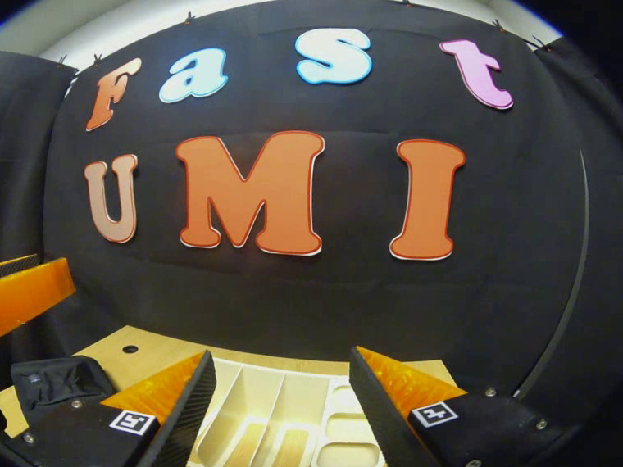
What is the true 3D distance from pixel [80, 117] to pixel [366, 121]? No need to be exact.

Approximately 98 cm.

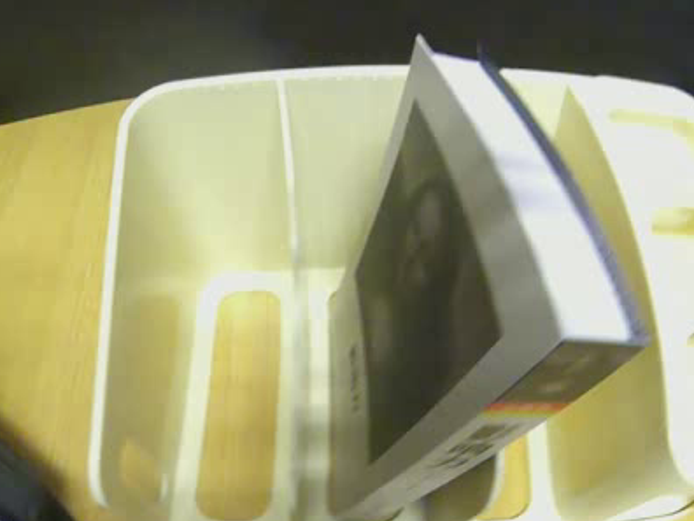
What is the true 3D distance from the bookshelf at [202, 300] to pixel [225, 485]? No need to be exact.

Approximately 15 cm.

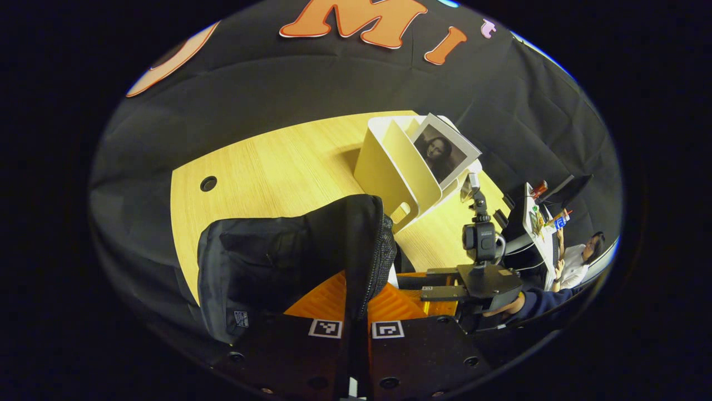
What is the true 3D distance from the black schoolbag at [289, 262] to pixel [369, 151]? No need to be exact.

Approximately 32 cm.

